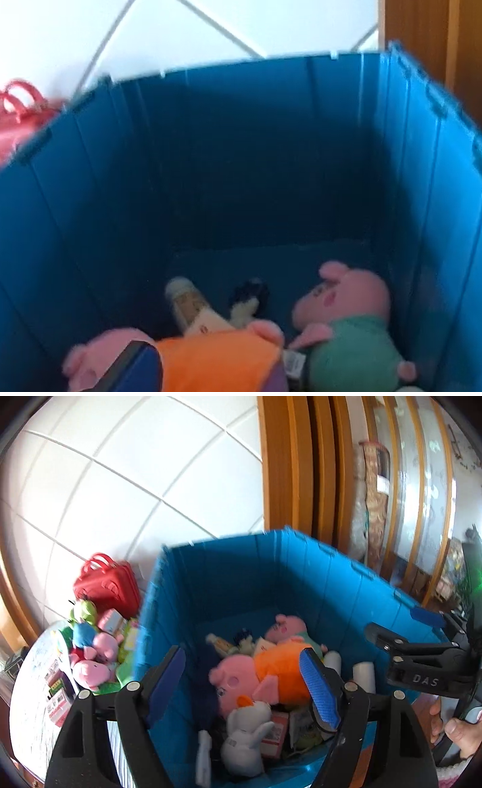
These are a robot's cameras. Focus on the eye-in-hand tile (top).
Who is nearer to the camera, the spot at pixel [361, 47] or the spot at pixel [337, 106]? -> the spot at pixel [337, 106]
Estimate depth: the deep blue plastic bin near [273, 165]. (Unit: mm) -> 583 mm
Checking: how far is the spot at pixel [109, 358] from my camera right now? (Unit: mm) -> 285 mm
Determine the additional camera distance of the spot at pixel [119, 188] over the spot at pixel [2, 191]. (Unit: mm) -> 207 mm
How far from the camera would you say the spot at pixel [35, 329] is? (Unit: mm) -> 322 mm
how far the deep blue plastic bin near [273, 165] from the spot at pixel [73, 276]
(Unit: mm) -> 311 mm
